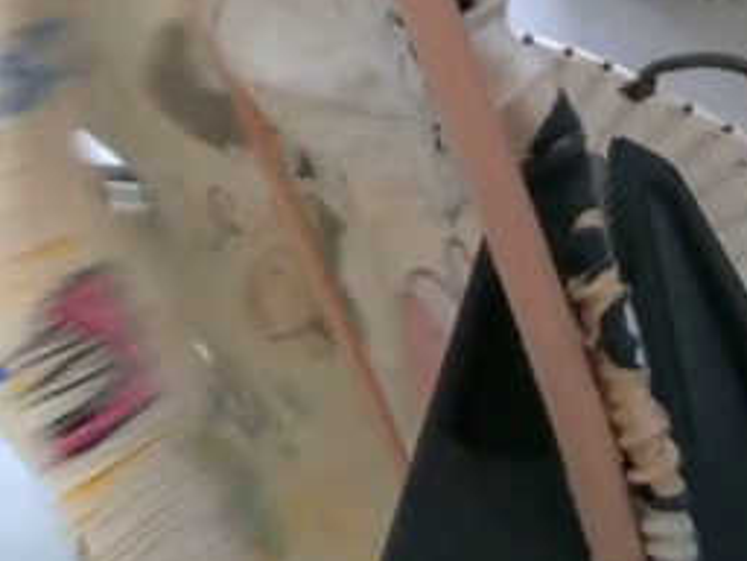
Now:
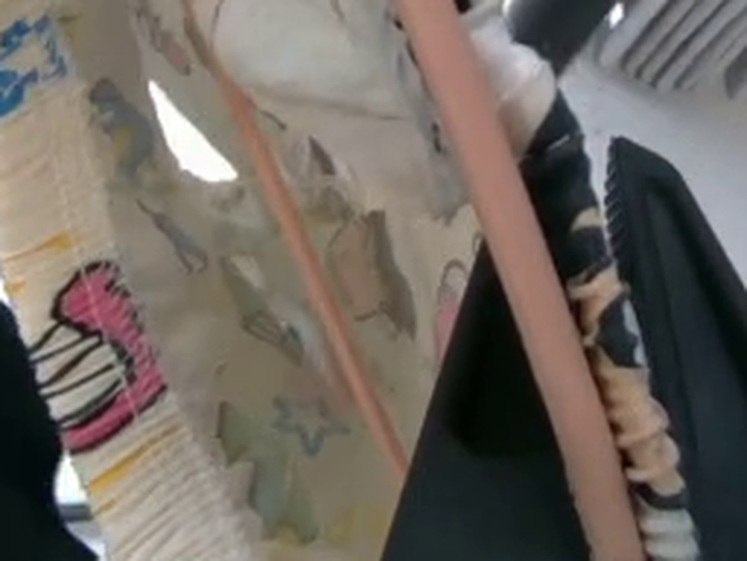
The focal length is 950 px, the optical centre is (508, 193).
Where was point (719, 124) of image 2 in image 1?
[700, 21]
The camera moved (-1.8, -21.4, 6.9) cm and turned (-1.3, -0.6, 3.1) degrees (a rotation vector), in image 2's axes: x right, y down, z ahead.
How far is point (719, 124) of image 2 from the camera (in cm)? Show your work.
Same point in image 1: (700, 21)
Lens distortion: small
With the camera's turn undone = (700, 21) rotated by (1.3, 0.6, -3.1) degrees = (701, -12)
Parallax in y = -12 - 124 = -136 px
Pixels from centre = -12 - 193 = -205 px
Depth = (focal length · move down - pixels from centre · move ahead) / parallax = (950 · (-21.4) - (-205) · 6.9) / (-136) = (-20330 - (-1414.5)) / (-136) = -18915.5 / (-136) = 139.1 cm
